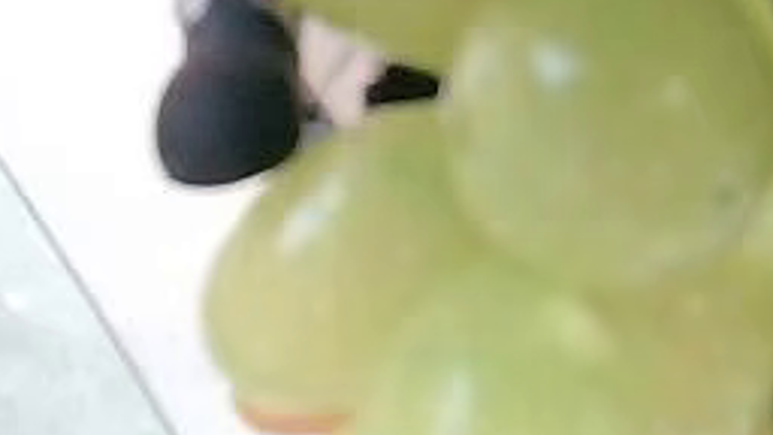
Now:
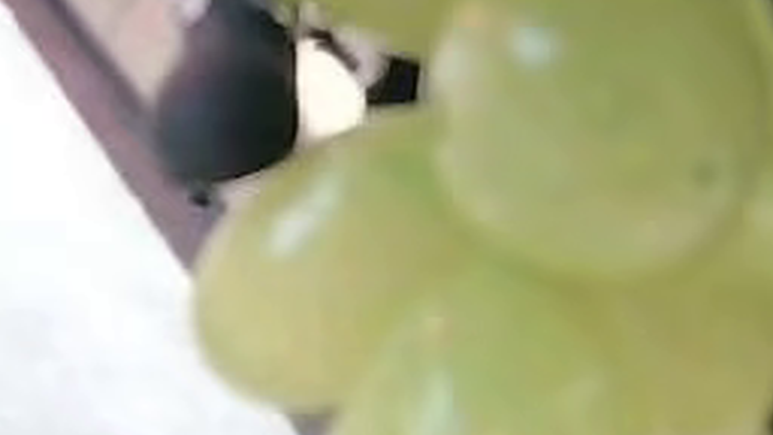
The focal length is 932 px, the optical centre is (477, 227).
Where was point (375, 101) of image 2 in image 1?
on the gripper
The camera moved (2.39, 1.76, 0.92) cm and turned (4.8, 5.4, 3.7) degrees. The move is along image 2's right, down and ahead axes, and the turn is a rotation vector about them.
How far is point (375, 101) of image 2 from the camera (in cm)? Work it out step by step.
In image 1: it moves with the camera, so can't triangulate
Estimated depth ≈ 11.4 cm
